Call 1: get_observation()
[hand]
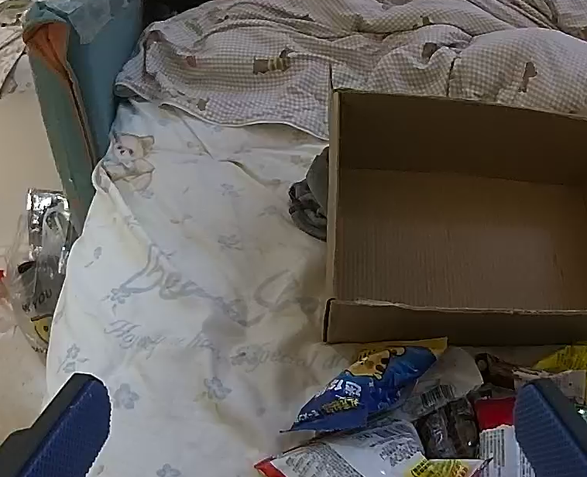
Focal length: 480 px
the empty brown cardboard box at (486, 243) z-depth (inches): 16
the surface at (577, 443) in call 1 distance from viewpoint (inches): 3
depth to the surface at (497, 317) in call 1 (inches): 11
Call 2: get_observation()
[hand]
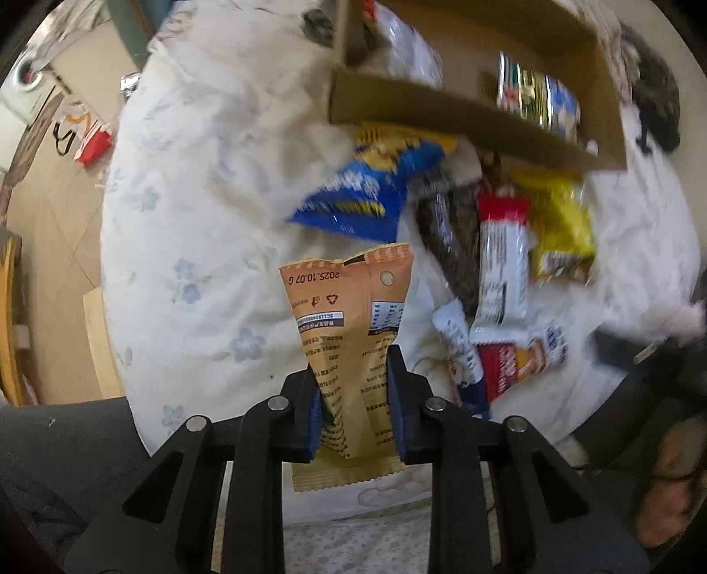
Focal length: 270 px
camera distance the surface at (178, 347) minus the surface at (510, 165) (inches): -2
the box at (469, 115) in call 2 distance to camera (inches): 6
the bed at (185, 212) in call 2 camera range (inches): 6
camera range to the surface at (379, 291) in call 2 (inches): 4
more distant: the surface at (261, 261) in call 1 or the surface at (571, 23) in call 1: surface at (571, 23) in call 1
